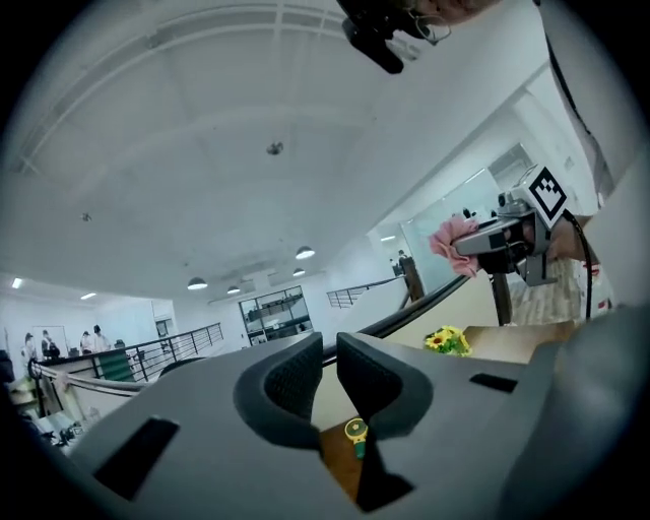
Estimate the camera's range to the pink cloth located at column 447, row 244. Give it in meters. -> Measured from the camera, the pink cloth located at column 447, row 244 is 0.19m away.
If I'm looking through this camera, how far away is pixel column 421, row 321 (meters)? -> From where the picture was taken, pixel column 421, row 321 is about 0.61m away.
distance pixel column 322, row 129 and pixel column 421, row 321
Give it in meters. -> In the real scene, pixel column 322, row 129 and pixel column 421, row 321 are separated by 2.84m, point to point.
